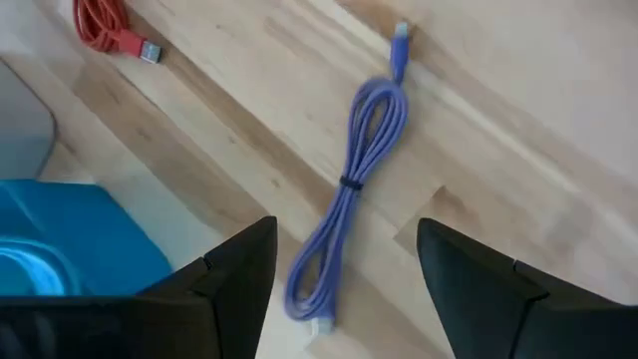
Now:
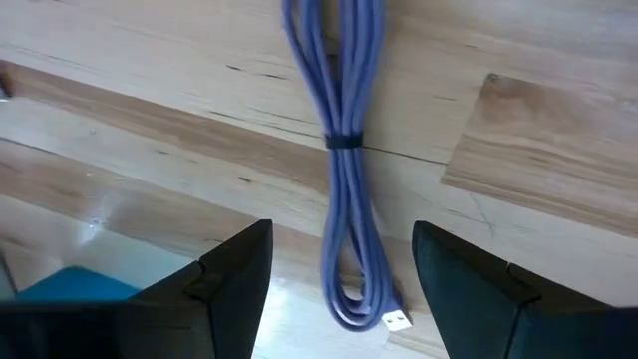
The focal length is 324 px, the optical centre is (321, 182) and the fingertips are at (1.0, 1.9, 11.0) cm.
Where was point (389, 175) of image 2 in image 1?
[365, 222]
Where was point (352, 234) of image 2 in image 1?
[324, 250]
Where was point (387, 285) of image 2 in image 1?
[330, 296]
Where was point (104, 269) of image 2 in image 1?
[124, 200]
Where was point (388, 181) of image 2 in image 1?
[362, 226]
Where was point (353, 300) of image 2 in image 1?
[301, 298]
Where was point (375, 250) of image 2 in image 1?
[334, 268]
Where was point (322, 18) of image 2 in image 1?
[370, 116]
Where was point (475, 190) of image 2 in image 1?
[410, 253]
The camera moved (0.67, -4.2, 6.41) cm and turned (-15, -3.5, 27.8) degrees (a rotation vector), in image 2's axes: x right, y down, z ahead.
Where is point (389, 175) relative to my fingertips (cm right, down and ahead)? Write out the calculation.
Match in image 1: (365, 222)
Lens distortion: small
With the camera's turn undone = (365, 222) rotated by (15, 3.5, -27.8) degrees = (379, 109)
Shift in y = 109 - 175 = -66 px
Pixels from centre = 109 - 182 = -73 px
Depth = (focal length * move down - pixels from centre * move ahead) / shift = (324 * (-4.2) - (-73) * 6.41) / (-66) = (-1360.8 - (-467.93)) / (-66) = -892.87 / (-66) = 13.5 cm
Right of the camera = (x - centre x) * depth / focal length = (389 - 321) * 13.5 / 324 = 2.8 cm
Down from the camera = (y - centre y) * depth / focal length = (175 - 182) * 13.5 / 324 = -0.3 cm
Offset = (right, down, depth) - fingertips = (2.8, -0.3, 13.5) - (1.0, 1.9, 11.0) = (1.8, -2.2, 2.5) cm
If I closed now, would that point be between the fingertips? no
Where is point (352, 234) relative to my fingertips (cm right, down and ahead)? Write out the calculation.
Match in image 1: (324, 250)
Lens distortion: small
With the camera's turn undone = (324, 250) rotated by (15, 3.5, -27.8) degrees = (354, 154)
Shift in y = 154 - 234 = -80 px
Pixels from centre = 154 - 182 = -28 px
Depth = (focal length * move down - pixels from centre * move ahead) / shift = (324 * (-4.2) - (-28) * 6.41) / (-80) = (-1360.8 - (-179.48)) / (-80) = -1181.32 / (-80) = 14.8 cm
Right of the camera = (x - centre x) * depth / focal length = (352 - 321) * 14.8 / 324 = 1.4 cm
Down from the camera = (y - centre y) * depth / focal length = (234 - 182) * 14.8 / 324 = 2.4 cm
Offset = (right, down, depth) - fingertips = (1.4, 2.4, 14.8) - (1.0, 1.9, 11.0) = (0.4, 0.5, 3.8) cm
If I closed now, would that point be between the fingertips? no
